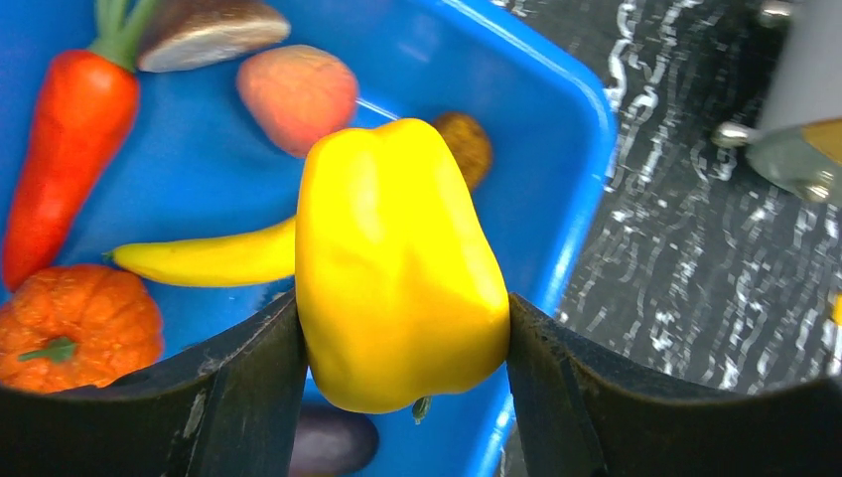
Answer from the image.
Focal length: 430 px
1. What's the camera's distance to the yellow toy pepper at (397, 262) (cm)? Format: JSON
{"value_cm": 11.5}
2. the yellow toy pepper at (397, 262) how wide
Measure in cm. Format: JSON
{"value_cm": 5.5}
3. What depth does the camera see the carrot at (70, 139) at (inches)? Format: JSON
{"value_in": 8.6}
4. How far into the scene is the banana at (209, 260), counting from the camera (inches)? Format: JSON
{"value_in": 10.0}
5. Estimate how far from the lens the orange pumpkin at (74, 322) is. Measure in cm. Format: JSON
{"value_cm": 21.6}
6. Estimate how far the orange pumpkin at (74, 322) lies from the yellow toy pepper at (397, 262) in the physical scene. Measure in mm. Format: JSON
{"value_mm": 200}
